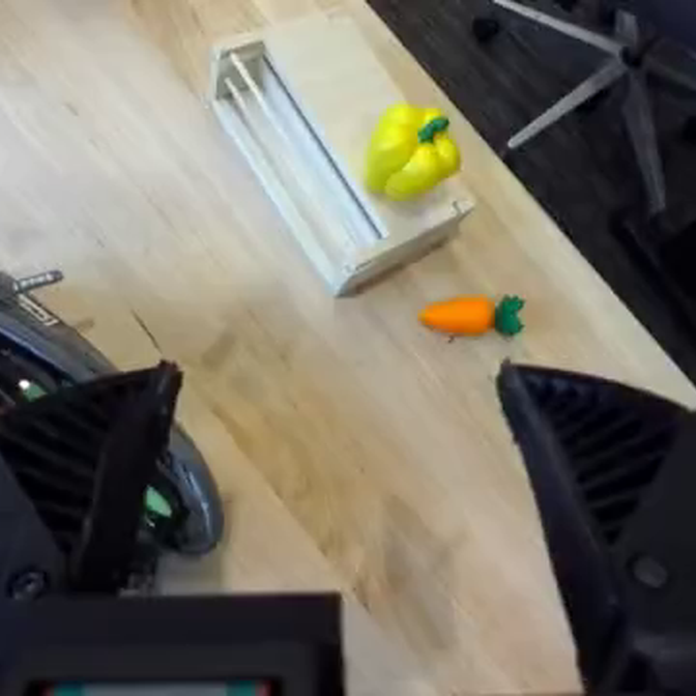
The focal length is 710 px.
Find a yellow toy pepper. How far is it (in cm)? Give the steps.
Pixel: (412, 151)
Edges: (368, 152), (459, 152)
Size in the image = 459 - 368 = 91 px
Physical size ≈ 5.7 cm
Depth = focal length · physical size / size in the image = 710 · 5.7 / 91 = 44.5 cm
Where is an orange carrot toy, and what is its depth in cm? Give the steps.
Pixel: (468, 316)
Edges: (420, 316), (517, 316)
Size in the image = 517 - 420 = 97 px
Physical size ≈ 7.3 cm
Depth = focal length · physical size / size in the image = 710 · 7.3 / 97 = 53.4 cm
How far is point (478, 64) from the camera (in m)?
1.794
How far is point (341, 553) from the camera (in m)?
0.462
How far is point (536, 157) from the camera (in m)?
1.761
